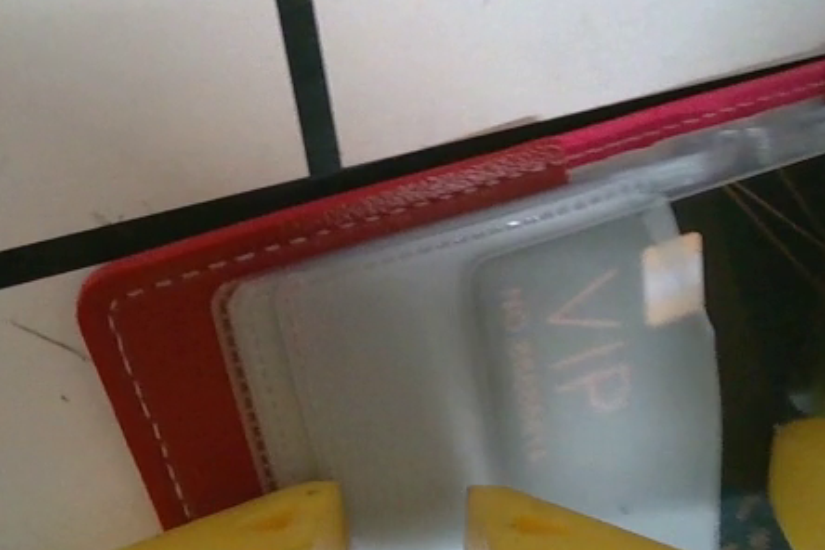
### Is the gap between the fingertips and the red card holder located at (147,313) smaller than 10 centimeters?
Yes

